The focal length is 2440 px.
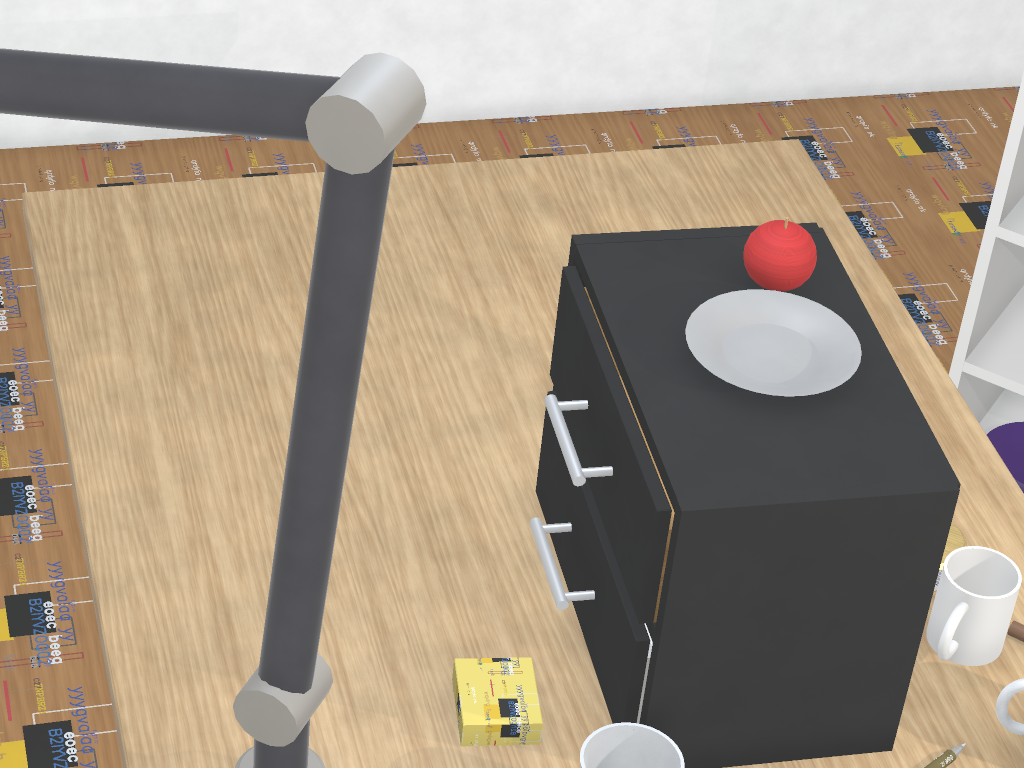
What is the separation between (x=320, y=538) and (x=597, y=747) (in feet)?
1.11

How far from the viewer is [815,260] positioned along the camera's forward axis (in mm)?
2087

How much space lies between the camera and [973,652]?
2.17m

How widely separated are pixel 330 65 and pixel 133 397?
79.06 inches

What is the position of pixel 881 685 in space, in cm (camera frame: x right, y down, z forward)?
(30.9, 25.2, 203.6)

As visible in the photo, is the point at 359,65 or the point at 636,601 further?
the point at 636,601

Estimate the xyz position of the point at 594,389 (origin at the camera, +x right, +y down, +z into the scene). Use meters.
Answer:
(0.070, 0.005, 2.055)

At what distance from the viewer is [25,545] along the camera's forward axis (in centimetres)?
345.1

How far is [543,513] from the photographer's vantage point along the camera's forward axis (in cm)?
227.0

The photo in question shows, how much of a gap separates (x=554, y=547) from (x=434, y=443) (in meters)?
0.20

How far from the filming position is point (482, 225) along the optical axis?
8.758 feet

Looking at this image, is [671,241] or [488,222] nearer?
[671,241]

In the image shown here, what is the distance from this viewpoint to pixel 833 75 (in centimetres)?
459.4

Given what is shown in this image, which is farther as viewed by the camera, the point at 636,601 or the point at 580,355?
the point at 580,355

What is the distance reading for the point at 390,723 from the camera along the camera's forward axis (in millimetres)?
2066

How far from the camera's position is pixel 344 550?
7.325 ft

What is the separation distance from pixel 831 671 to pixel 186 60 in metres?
2.50
